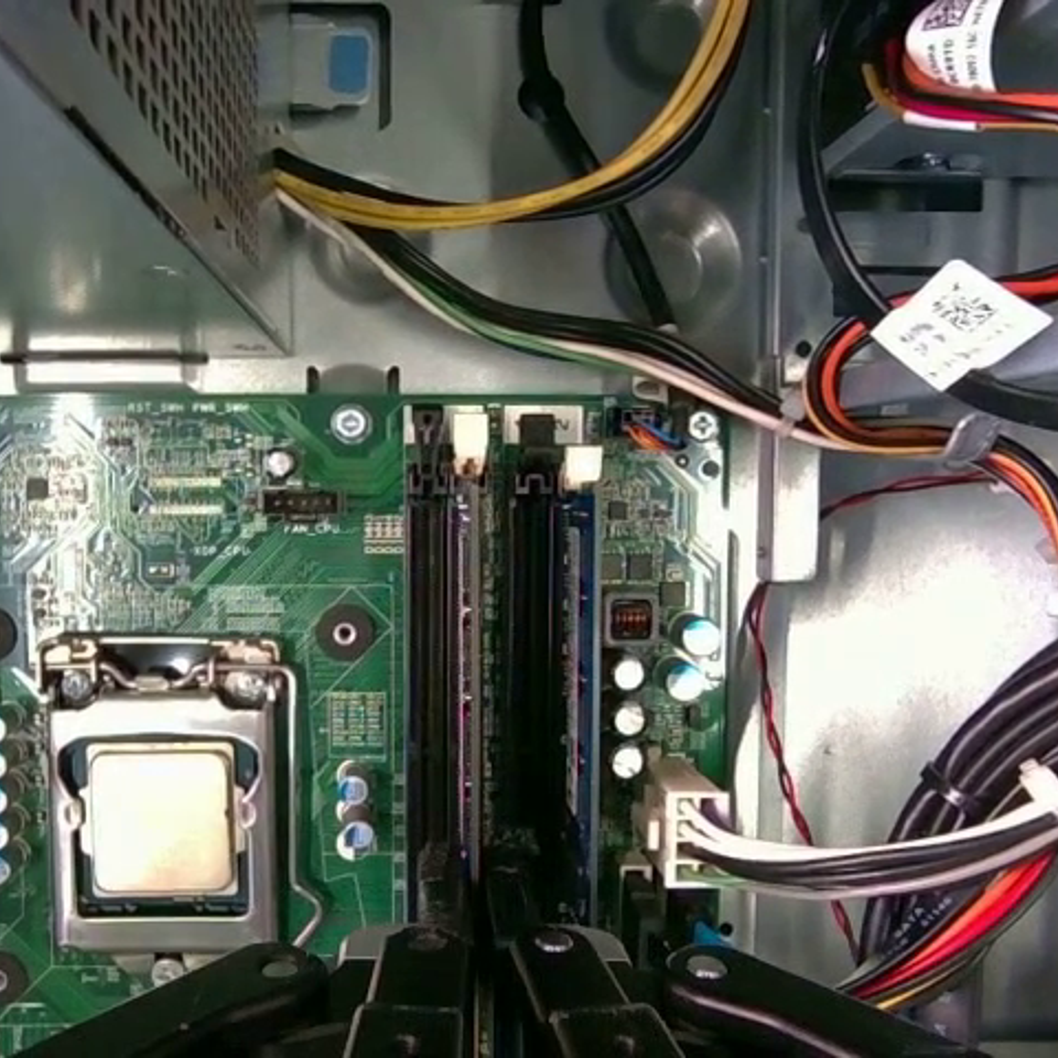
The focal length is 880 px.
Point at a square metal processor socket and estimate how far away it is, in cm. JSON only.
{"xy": [159, 799], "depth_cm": 17.9}
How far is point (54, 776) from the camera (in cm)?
17.8
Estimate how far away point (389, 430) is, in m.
0.181
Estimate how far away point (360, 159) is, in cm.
18.9
